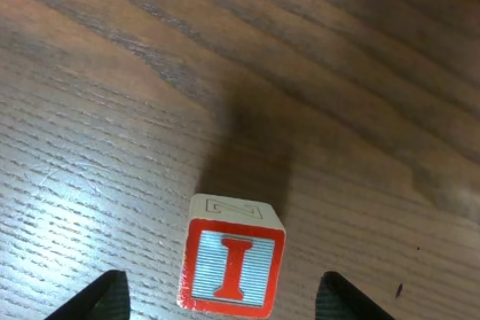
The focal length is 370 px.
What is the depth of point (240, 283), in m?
0.114
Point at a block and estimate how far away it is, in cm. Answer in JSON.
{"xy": [235, 240], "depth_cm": 11.2}
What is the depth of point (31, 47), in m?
0.131
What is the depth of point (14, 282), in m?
0.143
